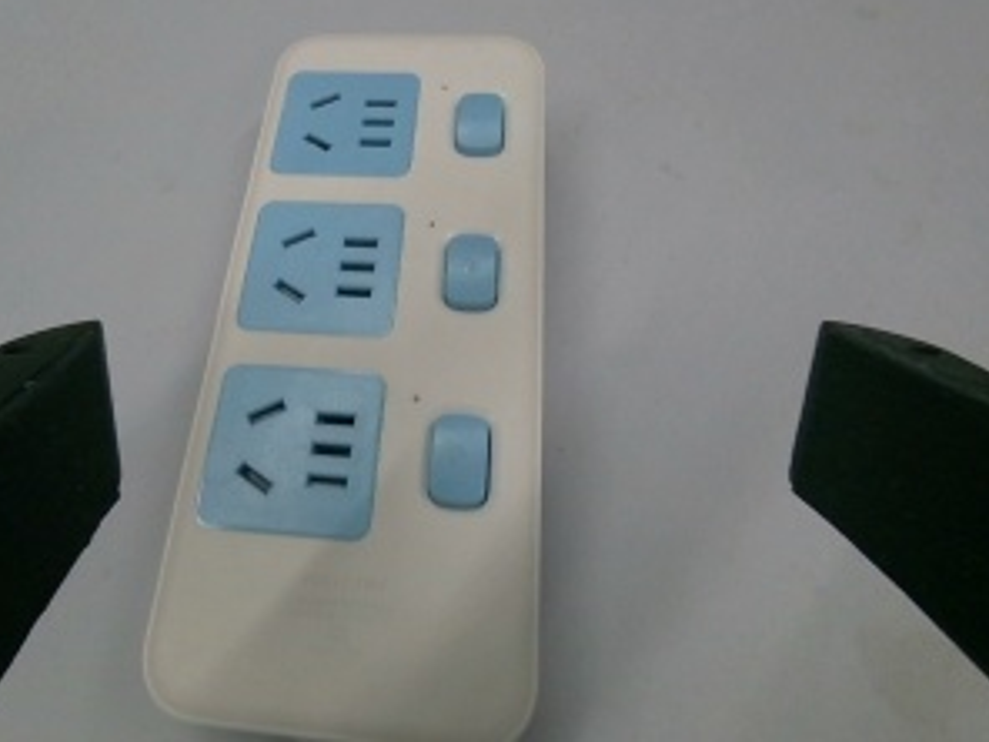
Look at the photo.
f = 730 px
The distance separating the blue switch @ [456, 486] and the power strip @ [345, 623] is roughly 3.2 centimetres.
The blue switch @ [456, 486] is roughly 1.2 centimetres across.
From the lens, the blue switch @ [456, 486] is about 13.8 centimetres away.
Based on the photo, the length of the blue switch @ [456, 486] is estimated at 1.8 centimetres.
